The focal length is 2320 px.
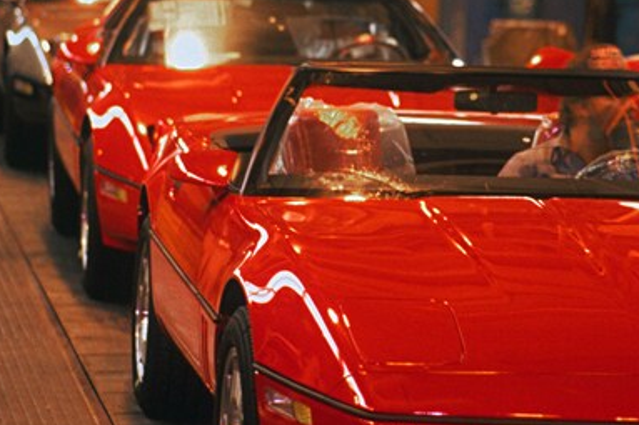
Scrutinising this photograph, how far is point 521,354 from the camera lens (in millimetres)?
5464

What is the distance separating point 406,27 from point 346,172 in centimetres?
453

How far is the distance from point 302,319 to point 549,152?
1.72 m

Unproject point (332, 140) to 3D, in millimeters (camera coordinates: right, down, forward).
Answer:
(39, -211, 6841)

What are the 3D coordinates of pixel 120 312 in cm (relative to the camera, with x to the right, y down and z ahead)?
(-86, 43, 1008)

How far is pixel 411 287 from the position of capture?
19.0 ft

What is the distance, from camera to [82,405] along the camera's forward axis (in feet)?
26.9

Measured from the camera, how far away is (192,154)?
7.04 m

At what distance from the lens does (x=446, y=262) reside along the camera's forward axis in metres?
6.00

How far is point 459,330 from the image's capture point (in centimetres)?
556

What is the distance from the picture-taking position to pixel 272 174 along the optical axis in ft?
22.3

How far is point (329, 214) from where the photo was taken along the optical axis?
21.1ft

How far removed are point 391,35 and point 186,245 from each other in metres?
4.18

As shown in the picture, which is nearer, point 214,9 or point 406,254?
point 406,254

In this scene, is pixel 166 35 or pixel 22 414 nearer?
pixel 22 414

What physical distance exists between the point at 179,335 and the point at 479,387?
207 centimetres

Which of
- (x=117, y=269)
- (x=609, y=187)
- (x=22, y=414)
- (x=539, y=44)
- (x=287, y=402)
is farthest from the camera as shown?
(x=539, y=44)

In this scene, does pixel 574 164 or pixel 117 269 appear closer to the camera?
pixel 574 164

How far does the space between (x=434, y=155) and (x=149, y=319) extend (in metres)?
1.19

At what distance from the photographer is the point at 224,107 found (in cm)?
1004

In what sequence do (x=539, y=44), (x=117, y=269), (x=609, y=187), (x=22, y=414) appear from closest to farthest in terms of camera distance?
(x=609, y=187) < (x=22, y=414) < (x=117, y=269) < (x=539, y=44)

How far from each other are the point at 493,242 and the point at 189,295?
1180 millimetres

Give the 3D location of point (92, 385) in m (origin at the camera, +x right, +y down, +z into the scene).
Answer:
(-0.83, 0.63, 8.54)
